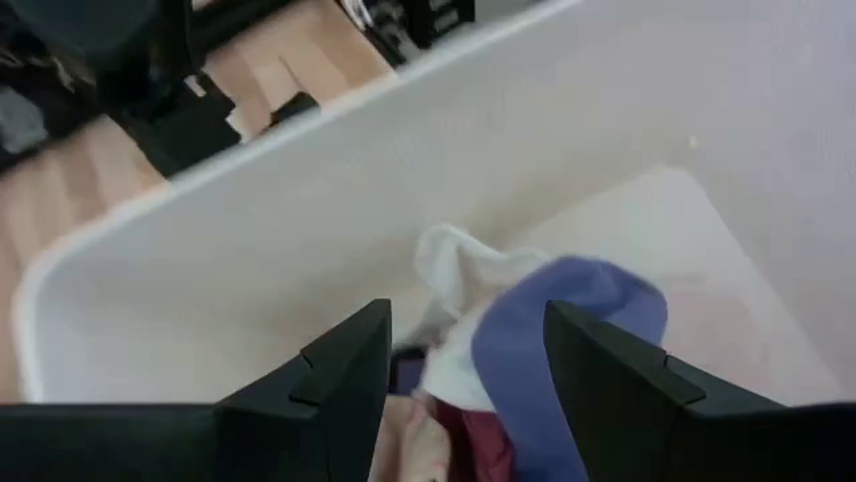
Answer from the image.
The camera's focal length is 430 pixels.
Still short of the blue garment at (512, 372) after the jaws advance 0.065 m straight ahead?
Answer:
No.
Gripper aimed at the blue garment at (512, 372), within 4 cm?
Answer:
No.
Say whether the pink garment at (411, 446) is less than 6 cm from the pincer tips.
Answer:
No.
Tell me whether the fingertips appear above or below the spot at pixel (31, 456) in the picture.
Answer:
Above.
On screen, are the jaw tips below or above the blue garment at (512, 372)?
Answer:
Above.
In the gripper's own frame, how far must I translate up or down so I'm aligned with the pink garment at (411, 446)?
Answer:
0.096 m down.
